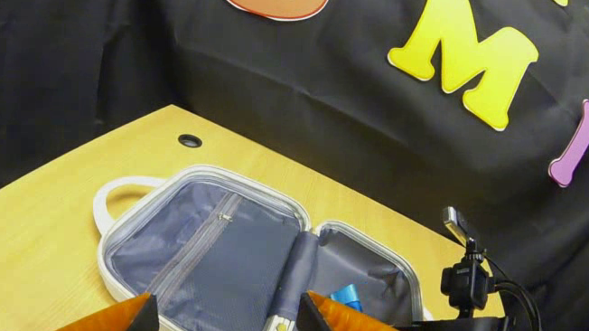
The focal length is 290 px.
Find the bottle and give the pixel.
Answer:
(346,295)

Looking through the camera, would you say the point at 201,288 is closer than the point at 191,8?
Yes

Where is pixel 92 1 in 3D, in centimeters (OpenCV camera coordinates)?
(-46.5, -48.4, 46.7)

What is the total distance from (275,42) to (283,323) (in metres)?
0.596

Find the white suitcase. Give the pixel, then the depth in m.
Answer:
(147, 283), 0.223 m

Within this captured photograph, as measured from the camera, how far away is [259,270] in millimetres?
310

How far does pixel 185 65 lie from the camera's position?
24.74 inches

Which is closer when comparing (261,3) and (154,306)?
(154,306)

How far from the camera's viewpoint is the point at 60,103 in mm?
551

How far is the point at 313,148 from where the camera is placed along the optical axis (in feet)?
2.248

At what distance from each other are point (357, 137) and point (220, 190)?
37.3cm

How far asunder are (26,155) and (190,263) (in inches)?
26.95

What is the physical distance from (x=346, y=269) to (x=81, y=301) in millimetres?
376

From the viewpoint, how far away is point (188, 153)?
535mm

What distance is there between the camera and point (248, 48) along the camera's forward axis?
59.8 centimetres

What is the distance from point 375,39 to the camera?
55.2 centimetres

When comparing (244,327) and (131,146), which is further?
(131,146)

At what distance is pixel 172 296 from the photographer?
0.748 ft

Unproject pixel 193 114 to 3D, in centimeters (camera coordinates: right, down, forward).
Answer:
(-25.4, -15.2, 69.4)

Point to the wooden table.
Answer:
(20, 257)
